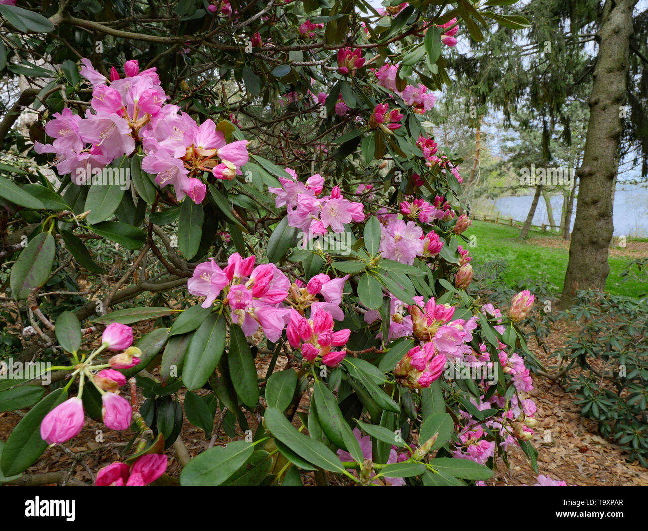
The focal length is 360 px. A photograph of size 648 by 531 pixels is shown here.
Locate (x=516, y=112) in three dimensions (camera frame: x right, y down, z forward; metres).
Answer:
(3.70, -2.93, 6.93)

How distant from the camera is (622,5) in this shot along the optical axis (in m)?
5.14

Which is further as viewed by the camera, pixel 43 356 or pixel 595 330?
pixel 595 330

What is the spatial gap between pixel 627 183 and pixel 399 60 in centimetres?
2169

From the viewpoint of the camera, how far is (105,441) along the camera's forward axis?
8.62ft

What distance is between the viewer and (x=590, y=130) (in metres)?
5.21

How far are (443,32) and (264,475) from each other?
1.70 metres

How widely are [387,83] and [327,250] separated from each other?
125 cm

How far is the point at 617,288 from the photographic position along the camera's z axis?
771 cm

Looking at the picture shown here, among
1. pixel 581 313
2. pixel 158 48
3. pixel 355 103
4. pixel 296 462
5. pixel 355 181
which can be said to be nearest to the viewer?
pixel 296 462

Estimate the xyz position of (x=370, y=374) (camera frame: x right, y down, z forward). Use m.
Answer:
(0.11, 0.26, 0.85)

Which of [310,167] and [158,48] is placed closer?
[158,48]

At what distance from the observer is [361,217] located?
1147 mm

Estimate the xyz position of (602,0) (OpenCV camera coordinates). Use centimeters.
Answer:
(465, -442, 603)

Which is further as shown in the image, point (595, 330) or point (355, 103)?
point (595, 330)

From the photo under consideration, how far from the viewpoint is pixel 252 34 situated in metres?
1.93

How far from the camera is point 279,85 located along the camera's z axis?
2412mm

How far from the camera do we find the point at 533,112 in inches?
286

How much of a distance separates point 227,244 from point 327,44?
1.34 meters

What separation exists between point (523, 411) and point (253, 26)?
2.45m

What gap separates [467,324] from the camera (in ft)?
3.95

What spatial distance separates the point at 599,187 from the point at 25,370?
6.36m

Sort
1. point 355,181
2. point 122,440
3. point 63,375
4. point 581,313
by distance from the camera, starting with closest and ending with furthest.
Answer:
point 63,375 → point 122,440 → point 581,313 → point 355,181
